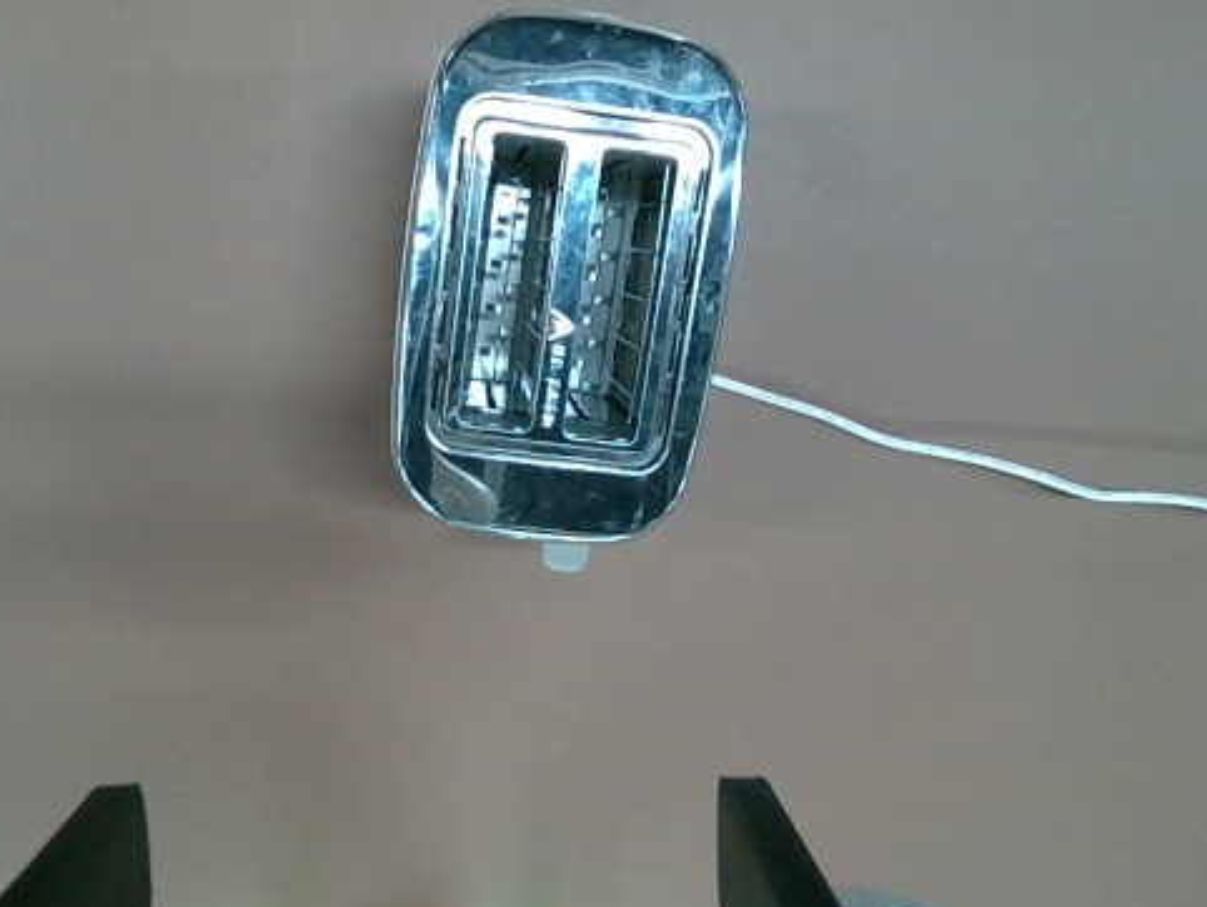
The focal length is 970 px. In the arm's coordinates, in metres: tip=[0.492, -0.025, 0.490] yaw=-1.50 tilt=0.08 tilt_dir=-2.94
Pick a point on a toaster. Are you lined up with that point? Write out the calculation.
Toaster: at (572, 304)
Where the gripper would land: (460, 442)
Gap right in the image: about 0.054 m
Gap up in the image: about 0.066 m
Image right, in the arm's axes = (cos(yaw), sin(yaw)) = (cos(-1.50), sin(-1.50)) = (0.071, -0.997)
Image up, in the arm's axes = (-sin(yaw), cos(yaw)) = (0.997, 0.071)
Move = gap right * image right + gap up * image up = 0.054 * (0.071, -0.997) + 0.066 * (0.997, 0.071) = (0.070, -0.049) m
New position = tip + move = (0.492, -0.025) + (0.070, -0.049) = (0.562, -0.074) m
Distance to move = sqrt(0.070^2 + (-0.049)^2) = 0.085 m
Lined up (within 0.02 m)? 0.085 >= 0.02, so no
